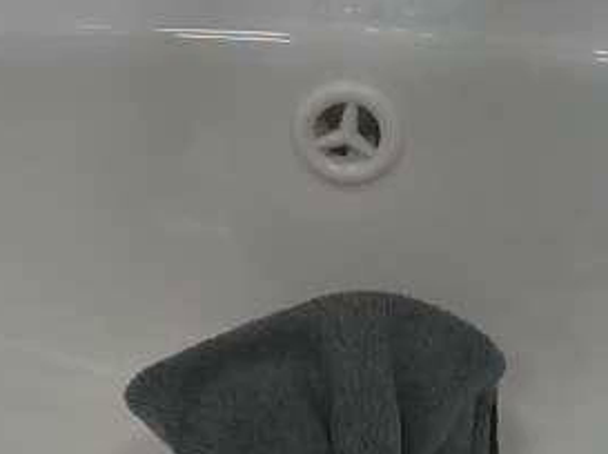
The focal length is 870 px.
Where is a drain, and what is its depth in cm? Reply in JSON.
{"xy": [344, 130], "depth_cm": 22.0}
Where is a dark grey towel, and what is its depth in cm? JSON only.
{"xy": [368, 417], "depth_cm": 18.0}
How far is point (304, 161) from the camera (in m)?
0.228
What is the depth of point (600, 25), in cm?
21.5
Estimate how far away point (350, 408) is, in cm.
18.0
